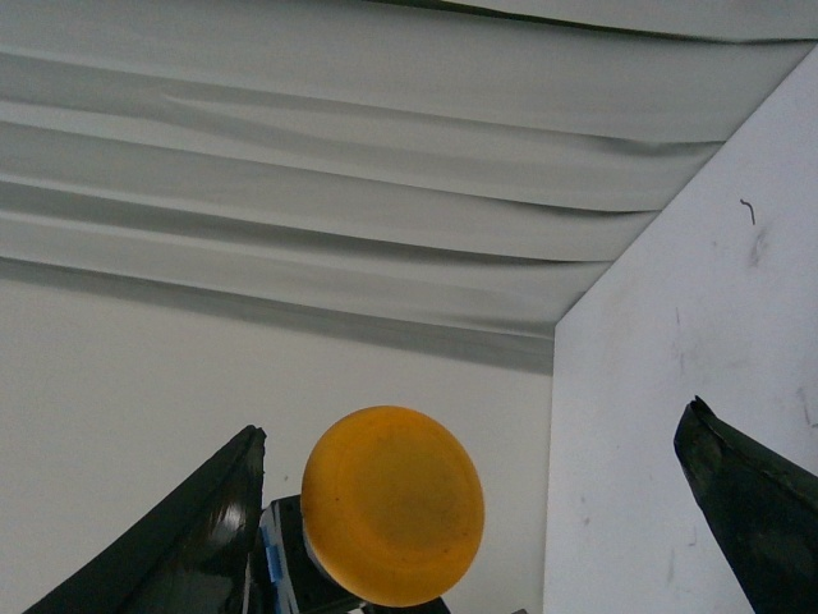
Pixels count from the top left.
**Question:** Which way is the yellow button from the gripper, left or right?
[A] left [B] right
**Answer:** A

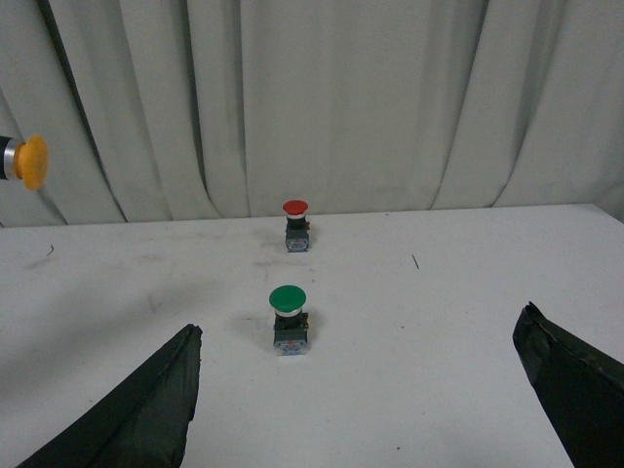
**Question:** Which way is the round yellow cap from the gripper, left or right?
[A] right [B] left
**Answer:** B

